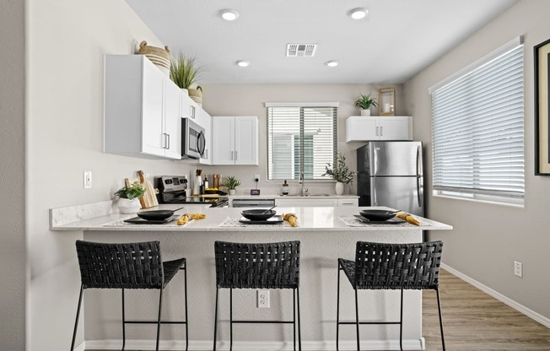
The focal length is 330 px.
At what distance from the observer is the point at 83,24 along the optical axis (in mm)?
2221

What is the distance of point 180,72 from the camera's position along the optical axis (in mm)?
3600

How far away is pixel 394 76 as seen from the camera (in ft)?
16.0

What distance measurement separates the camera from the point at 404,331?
2.17 m

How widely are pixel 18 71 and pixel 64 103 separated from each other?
0.31 m

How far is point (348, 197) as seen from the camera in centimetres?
471

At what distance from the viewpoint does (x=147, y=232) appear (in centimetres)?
216

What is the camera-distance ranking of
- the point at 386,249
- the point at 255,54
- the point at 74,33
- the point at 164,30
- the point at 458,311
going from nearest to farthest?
1. the point at 386,249
2. the point at 74,33
3. the point at 458,311
4. the point at 164,30
5. the point at 255,54

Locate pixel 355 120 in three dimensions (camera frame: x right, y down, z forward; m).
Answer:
(1.22, -0.84, 4.96)

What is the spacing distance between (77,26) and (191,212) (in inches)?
60.7

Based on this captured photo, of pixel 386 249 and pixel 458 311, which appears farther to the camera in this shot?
pixel 458 311

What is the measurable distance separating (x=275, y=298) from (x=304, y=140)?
11.4 ft

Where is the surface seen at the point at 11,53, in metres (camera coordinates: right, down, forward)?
(-1.38, -0.64, 1.72)

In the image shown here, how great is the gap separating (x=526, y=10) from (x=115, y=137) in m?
3.47

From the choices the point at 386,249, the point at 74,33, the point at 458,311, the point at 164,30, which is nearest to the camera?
the point at 386,249

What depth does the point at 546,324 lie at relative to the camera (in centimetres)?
251

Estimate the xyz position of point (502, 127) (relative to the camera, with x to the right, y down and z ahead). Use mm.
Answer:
(2123, -445, 3064)

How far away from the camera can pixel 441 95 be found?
13.7ft

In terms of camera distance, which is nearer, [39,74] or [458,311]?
[39,74]

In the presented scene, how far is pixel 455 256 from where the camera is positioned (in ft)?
12.7

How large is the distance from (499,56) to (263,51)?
240cm

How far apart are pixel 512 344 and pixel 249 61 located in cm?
379

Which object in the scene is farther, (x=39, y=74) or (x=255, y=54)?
(x=255, y=54)
